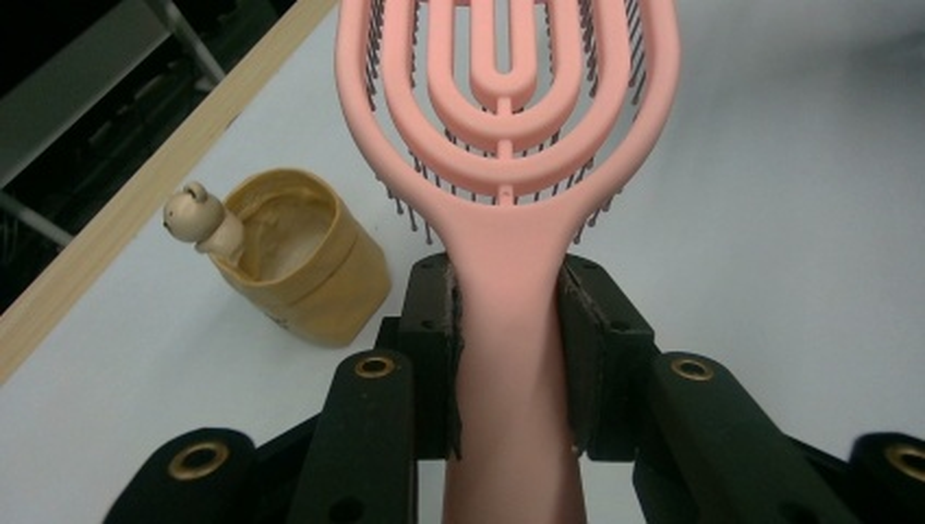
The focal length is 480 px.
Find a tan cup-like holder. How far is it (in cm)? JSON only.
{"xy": [310, 274], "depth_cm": 22.1}
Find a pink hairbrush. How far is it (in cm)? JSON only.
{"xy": [502, 180], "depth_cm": 8.8}
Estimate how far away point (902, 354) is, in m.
0.213
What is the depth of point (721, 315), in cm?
24.0
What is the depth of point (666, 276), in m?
0.257
